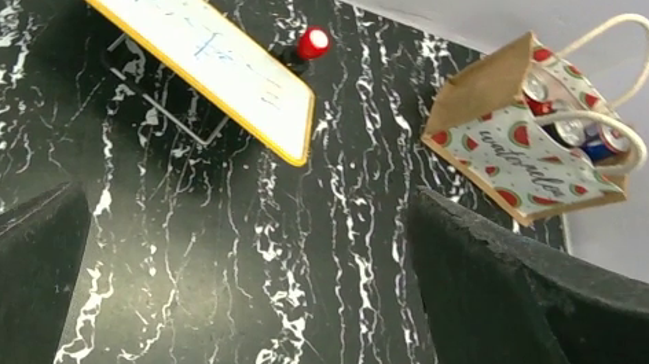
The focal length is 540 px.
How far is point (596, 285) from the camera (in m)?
0.081
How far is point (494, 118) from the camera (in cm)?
69.2
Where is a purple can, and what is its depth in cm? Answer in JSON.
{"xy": [605, 143], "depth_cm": 72.4}
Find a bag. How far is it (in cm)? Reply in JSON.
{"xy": [483, 127], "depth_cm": 70.9}
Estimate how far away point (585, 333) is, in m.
0.069
